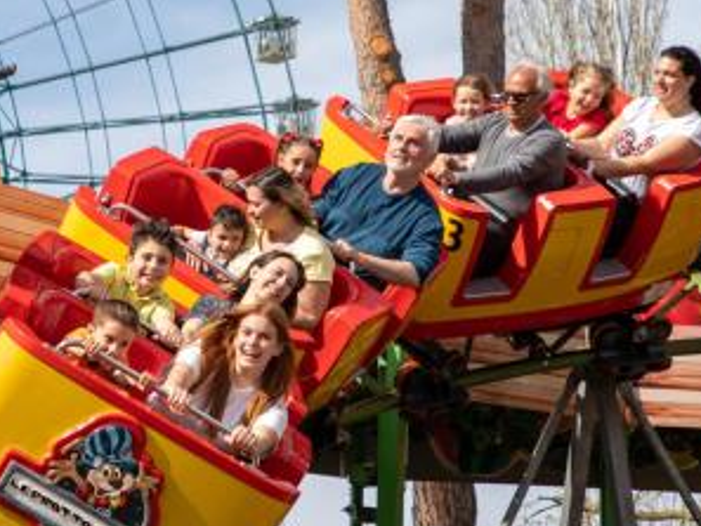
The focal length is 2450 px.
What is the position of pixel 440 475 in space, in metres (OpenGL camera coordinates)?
(0.47, -1.11, -12.83)

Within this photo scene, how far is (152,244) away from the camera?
7.14 m

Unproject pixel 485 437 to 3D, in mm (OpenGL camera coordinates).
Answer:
(668, -868, -12200)

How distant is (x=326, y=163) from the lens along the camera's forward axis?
29.9 feet

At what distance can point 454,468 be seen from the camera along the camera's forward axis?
12.4 metres

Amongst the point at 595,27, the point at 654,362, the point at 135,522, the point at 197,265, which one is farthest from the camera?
the point at 595,27

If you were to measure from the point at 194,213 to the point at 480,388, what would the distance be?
112 inches

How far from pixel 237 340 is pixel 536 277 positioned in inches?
90.4

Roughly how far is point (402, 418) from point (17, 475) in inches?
176

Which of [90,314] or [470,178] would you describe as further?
[470,178]

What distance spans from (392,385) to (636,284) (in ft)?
4.79

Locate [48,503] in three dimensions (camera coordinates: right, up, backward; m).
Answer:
(-0.78, -0.62, -6.33)

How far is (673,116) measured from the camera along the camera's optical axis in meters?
8.78

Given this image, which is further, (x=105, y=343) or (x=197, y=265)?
(x=197, y=265)

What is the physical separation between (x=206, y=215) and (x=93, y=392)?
2.27m

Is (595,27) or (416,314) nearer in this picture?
(416,314)

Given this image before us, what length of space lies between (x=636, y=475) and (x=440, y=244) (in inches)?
220

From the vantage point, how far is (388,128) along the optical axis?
9.50 metres

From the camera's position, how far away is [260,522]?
6.46m

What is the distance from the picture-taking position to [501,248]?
866 cm

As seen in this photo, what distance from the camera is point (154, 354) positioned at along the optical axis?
269 inches

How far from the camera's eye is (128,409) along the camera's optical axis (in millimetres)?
6308

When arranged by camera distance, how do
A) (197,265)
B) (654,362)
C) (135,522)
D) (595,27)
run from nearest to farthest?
1. (135,522)
2. (197,265)
3. (654,362)
4. (595,27)
